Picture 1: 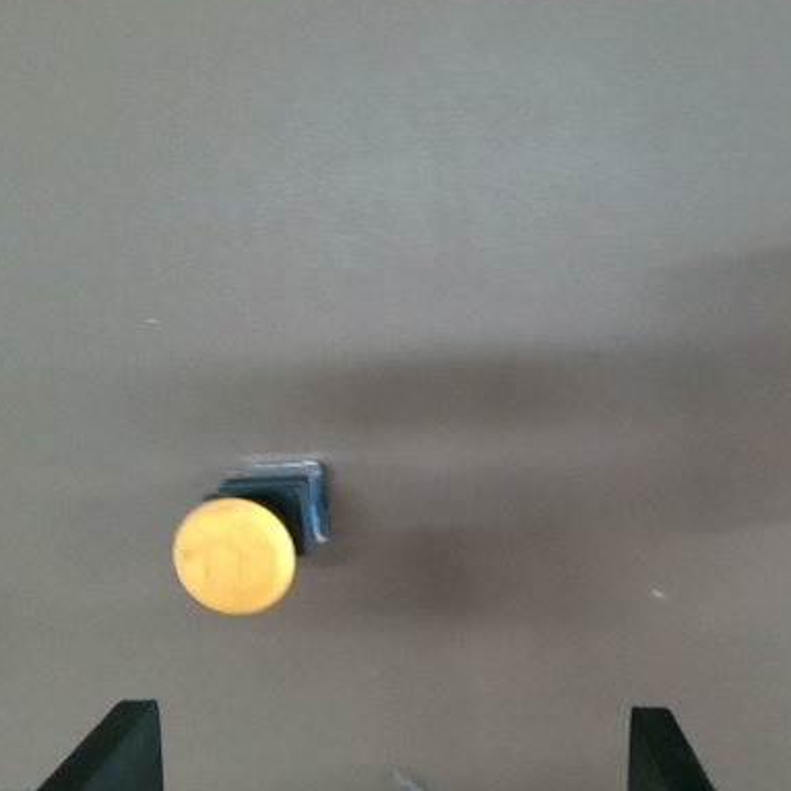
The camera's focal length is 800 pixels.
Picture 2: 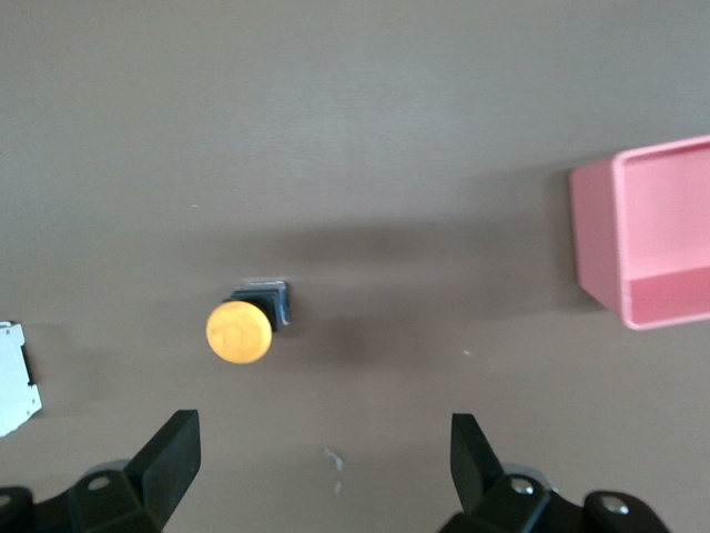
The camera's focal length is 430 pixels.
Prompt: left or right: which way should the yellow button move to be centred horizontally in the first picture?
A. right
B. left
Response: A. right

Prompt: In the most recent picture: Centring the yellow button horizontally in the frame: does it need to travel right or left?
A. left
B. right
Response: B. right

